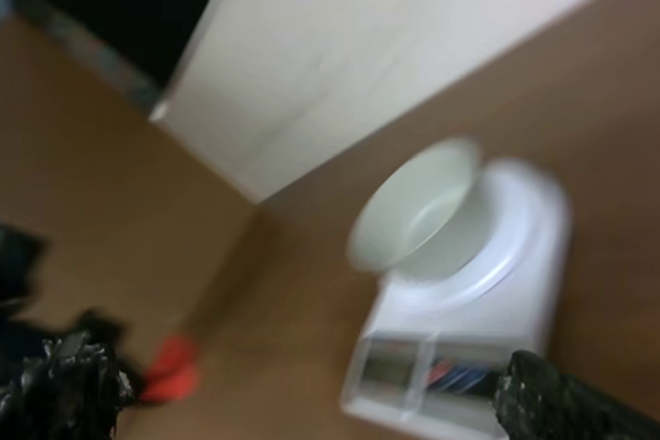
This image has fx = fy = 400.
Side offset from my fingertips to the scale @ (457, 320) (meters)? Roughly is fine. right: 0.10 meters
Along the gripper's pointing direction, how far is the fingertip plane from the scale (meters)? Roughly is fine. about 0.16 meters
